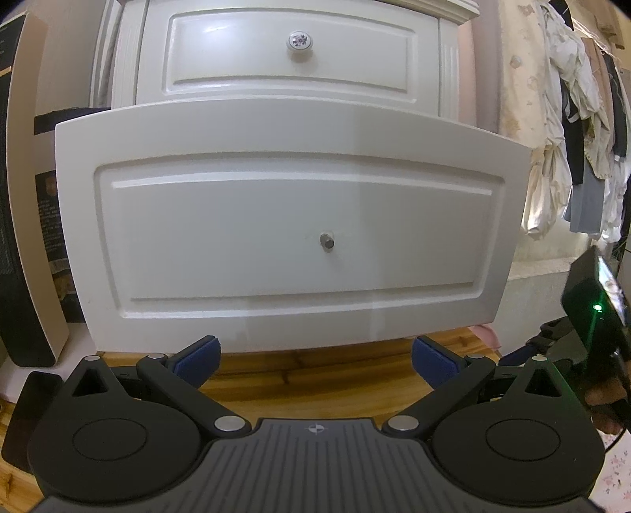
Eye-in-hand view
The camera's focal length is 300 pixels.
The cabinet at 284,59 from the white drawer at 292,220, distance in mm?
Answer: 239 mm or so.
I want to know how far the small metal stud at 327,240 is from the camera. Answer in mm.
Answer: I'd estimate 196 mm.
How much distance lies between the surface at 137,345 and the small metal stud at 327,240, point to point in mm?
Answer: ~177 mm
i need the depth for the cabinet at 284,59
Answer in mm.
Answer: Its depth is about 290 mm.
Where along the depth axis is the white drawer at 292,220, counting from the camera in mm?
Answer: The camera is 196 mm from the white drawer at 292,220.
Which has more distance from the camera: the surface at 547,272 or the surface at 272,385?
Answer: I think the surface at 547,272.
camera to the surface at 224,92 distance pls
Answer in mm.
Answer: I'd say 293 mm.
